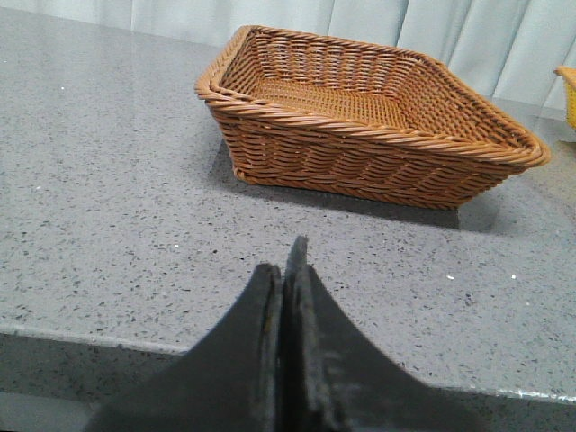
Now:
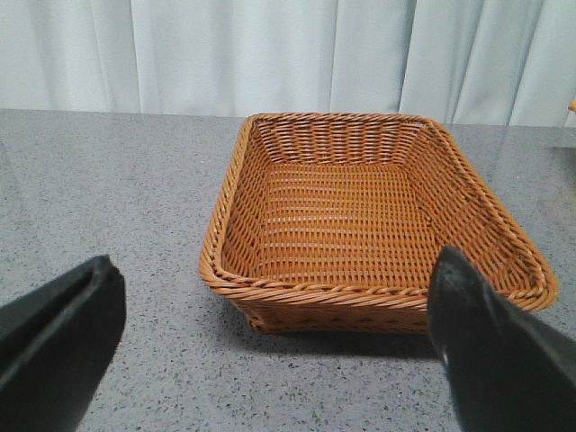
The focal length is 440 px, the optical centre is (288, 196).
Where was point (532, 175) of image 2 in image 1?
hidden
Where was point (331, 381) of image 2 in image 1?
[317, 223]
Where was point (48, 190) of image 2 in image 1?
[27, 61]
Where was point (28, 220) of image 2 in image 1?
[4, 76]
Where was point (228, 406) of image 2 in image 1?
[210, 224]
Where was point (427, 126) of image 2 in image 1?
[422, 60]
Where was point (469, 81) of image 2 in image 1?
[461, 45]
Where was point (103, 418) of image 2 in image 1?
[74, 214]
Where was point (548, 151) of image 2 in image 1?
[529, 117]
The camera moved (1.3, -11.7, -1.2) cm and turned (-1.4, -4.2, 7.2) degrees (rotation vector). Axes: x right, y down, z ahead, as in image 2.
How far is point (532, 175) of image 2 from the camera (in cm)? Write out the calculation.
In image 1: hidden, so can't triangulate
Depth ≈ 57.9 cm
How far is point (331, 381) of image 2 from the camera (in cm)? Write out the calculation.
In image 1: (317, 223)
Lens distortion: small
Without the rotation = (317, 223) rotated by (1.4, 4.2, -7.2) degrees = (352, 207)
Disparity in y = 207 - 381 = -174 px
Pixels from centre = 207 - 196 = 11 px
Depth = (focal length · move down - pixels from centre · move ahead) / disparity = (440 · (-11.7) - 11 · (-1.2)) / (-174) = (-5148 - (-13.2)) / (-174) = -5134.8 / (-174) = 29.5 cm
